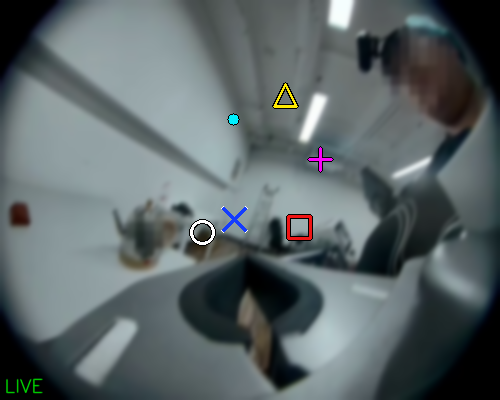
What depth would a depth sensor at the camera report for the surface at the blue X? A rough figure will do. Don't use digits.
three hundred sixty-one centimetres

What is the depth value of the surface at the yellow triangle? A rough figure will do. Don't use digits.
one hundred eighty-one centimetres

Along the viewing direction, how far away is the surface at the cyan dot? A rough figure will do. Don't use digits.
two hundred eleven centimetres

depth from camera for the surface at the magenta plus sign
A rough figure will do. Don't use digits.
two hundred eighty-three centimetres

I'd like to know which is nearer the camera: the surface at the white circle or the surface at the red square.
the surface at the white circle

